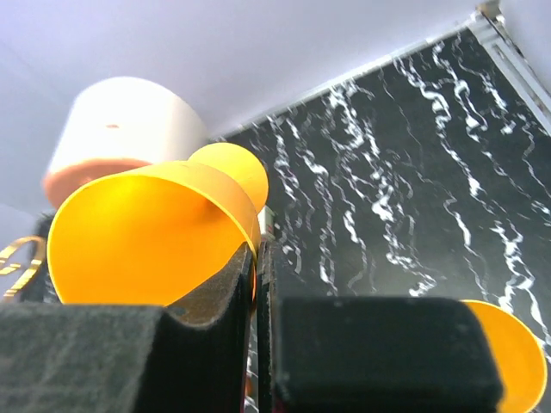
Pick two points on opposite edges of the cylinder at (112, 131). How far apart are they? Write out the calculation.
True size: about 21.3 cm
Opposite edges: (53, 154), (186, 104)
Apparent size = sqrt((186 - 53)^2 + (154 - 104)^2) = 142 px
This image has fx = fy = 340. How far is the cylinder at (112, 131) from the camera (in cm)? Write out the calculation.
Depth = focal length * true size / apparent size = 340 * 21.3 / 142 = 51.0 cm
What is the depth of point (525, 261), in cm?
39.7
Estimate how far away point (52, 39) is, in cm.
55.8
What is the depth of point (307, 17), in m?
0.574
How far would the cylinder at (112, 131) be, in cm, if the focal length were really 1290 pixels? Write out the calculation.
Depth = focal length * true size / apparent size = 1290 * 21.3 / 142 = 193.5 cm
